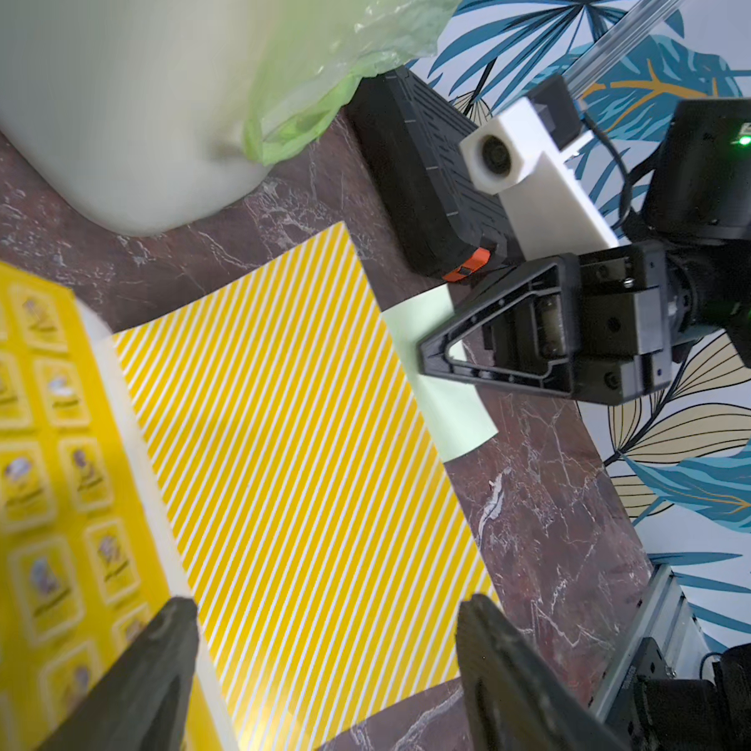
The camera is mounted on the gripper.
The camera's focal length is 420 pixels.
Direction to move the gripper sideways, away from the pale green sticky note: left.
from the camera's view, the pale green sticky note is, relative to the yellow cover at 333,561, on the right.
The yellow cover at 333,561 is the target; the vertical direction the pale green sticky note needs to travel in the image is down.
